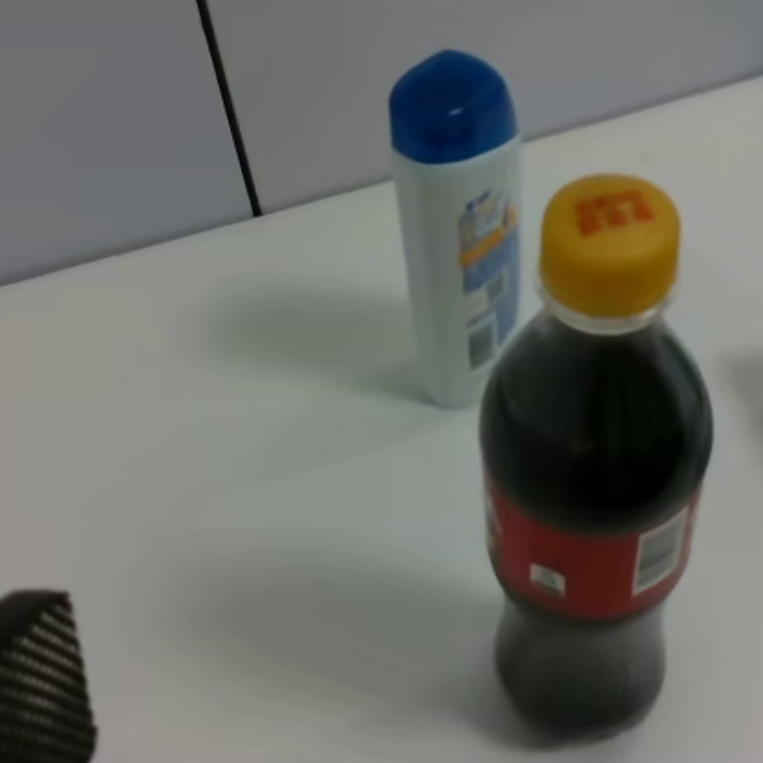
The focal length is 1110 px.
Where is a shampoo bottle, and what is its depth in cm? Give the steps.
Position in the image: (458, 225)
Endpoints: (401, 233), (519, 222)
Size in the image = √((519 − 401)² + (233 − 222)²) = 119 px
Real size ≈ 4.4 cm
Depth = focal length × real size / size in the image = 1110 × 4.4 / 119 = 41.0 cm
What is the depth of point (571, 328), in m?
0.249
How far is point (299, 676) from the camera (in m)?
0.406
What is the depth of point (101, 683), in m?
0.407
